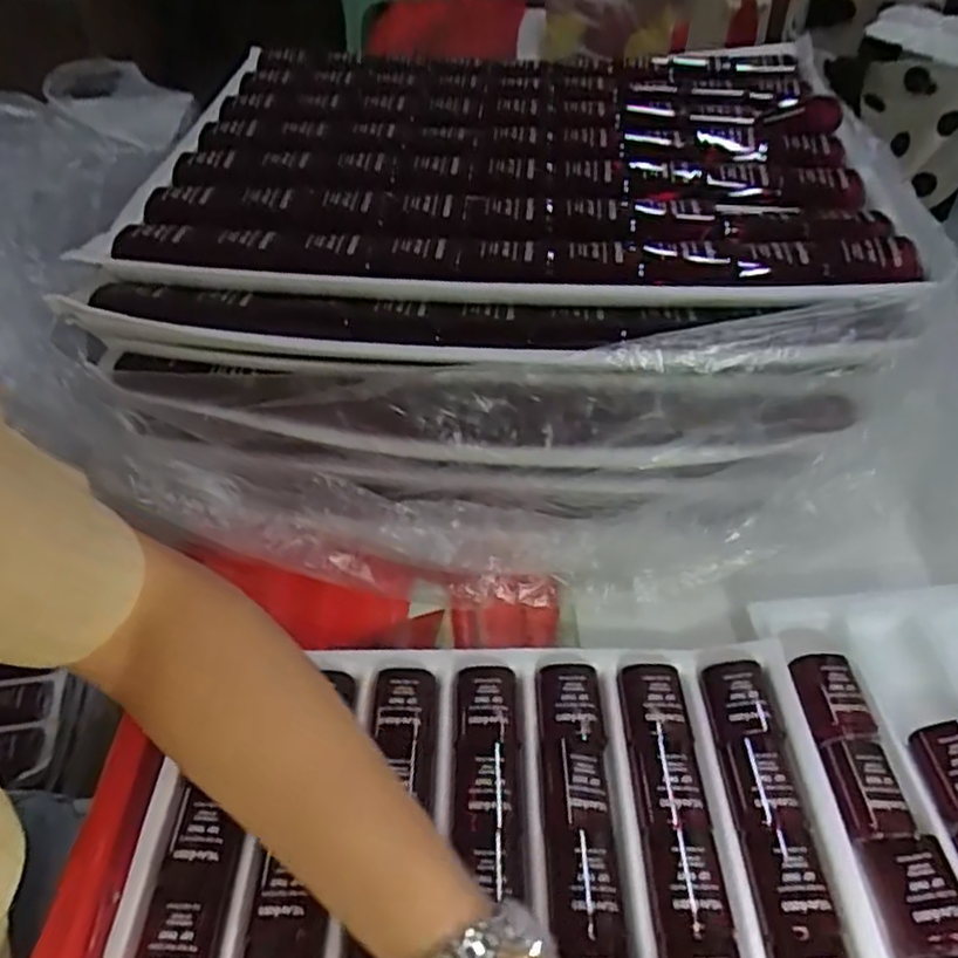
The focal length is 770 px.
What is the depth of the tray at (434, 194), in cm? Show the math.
Edge pixels: (71, 254), (913, 243)
Actual size ≈ 47.0 cm
Size in pixels = sqrt((913 - 71)^2 + (254 - 243)^2) = 842 px
Depth = focal length * actual size / size in pixels = 770 * 47.0 / 842 = 43.0 cm
